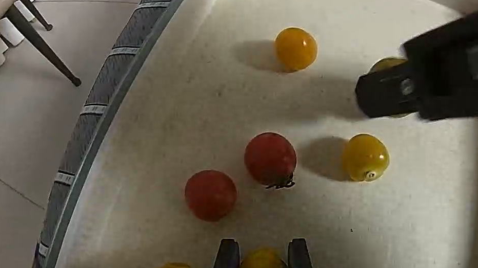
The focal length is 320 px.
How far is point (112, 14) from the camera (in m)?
0.95
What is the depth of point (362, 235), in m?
0.13
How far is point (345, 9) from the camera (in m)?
0.18
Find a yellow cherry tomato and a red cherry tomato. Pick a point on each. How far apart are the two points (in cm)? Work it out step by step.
Yellow cherry tomato: pixel (296, 47), depth ≈ 14.6 cm
Red cherry tomato: pixel (210, 193), depth ≈ 12.2 cm
Offset in the image plane ≈ 7.8 cm
Depth offset = 14.6 - 12.2 = 2.4 cm
Total distance = √(offset in the image plane² + depth offset²) = √(7.8² + 2.4²) = 8.2 cm
